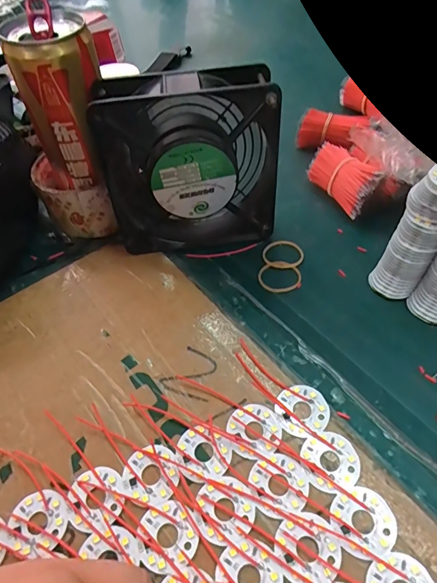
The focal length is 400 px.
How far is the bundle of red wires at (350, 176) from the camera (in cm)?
33.9
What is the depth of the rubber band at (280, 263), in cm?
31.6
